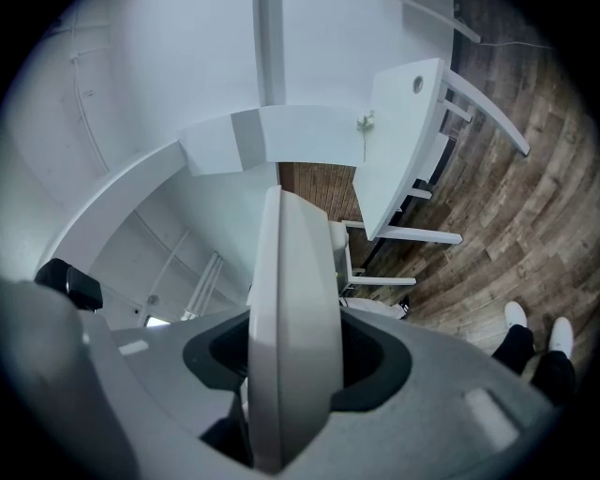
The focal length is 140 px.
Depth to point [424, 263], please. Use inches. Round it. About 42 in
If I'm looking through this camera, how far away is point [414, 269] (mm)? About 1191 mm
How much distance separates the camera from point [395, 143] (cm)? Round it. About 46 cm
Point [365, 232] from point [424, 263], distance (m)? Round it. About 0.74 m
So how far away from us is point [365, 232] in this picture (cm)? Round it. About 163 cm
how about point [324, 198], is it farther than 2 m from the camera No
